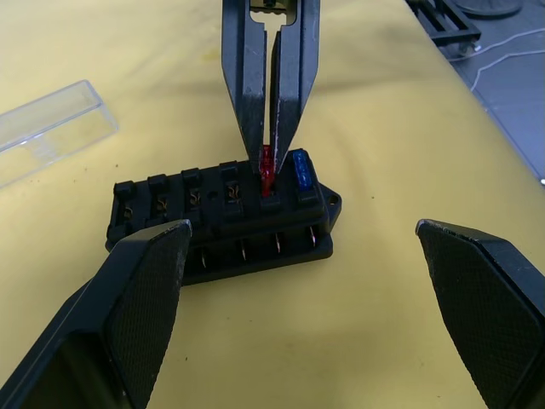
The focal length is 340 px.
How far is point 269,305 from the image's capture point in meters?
0.140

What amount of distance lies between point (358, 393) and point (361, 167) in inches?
4.20

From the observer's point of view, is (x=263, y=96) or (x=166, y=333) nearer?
(x=166, y=333)

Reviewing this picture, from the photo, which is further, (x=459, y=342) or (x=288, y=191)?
(x=288, y=191)

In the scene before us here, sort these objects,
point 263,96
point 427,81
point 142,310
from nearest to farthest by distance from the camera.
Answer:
point 142,310 → point 263,96 → point 427,81

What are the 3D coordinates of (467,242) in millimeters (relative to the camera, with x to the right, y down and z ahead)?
(45, 9, 78)

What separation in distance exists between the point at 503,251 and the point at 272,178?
0.085m

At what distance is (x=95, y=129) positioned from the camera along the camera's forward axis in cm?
21.2

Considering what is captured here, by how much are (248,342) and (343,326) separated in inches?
1.50

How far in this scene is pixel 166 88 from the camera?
229 millimetres

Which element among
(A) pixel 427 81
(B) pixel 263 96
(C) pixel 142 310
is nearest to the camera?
(C) pixel 142 310

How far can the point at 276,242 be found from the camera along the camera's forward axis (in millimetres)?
144

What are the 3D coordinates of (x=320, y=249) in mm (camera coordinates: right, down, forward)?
(20, 19, 143)

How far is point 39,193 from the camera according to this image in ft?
0.612

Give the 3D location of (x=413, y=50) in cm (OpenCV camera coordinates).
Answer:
(10.0, -11.0, 23.7)

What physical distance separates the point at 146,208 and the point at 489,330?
4.79 inches

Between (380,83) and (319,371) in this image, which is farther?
(380,83)

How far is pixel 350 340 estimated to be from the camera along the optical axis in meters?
0.128

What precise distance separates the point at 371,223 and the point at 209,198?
76 millimetres

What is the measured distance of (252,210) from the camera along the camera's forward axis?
13.5 cm

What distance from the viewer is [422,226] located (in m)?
0.099

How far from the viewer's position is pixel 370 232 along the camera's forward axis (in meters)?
0.155
